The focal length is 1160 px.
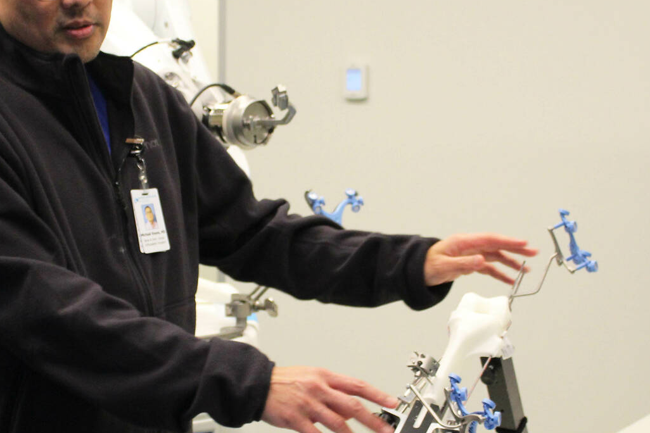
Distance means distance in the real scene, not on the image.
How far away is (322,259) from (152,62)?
0.82 meters

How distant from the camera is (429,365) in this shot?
1.31 m

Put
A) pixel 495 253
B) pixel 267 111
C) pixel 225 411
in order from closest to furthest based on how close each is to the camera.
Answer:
pixel 225 411, pixel 495 253, pixel 267 111

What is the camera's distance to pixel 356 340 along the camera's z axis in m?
3.91

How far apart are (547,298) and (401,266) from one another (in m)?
2.16

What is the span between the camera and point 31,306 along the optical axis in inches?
48.0

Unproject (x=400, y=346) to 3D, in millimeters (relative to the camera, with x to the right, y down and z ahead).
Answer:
(248, 431, 3836)

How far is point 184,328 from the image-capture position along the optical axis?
1.56 m

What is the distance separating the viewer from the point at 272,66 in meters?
3.96

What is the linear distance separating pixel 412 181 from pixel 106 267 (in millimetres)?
2455

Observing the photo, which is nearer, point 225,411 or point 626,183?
point 225,411

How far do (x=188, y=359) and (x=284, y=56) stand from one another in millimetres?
2842

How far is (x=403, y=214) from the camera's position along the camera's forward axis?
3.82 m

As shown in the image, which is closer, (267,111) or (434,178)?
(267,111)

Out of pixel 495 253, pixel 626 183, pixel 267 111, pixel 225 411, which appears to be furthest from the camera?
pixel 626 183

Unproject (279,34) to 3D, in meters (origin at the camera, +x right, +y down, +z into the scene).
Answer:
(-0.15, -0.62, 3.95)

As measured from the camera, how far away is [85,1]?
140 centimetres

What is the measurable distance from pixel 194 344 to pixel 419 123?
2638mm

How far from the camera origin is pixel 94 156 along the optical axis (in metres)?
1.44

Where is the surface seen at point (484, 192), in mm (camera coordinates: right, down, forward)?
(505, -76, 3689)

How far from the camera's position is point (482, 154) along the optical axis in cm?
369

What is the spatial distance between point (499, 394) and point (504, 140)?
2.19 metres

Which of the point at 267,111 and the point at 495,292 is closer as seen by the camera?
the point at 267,111
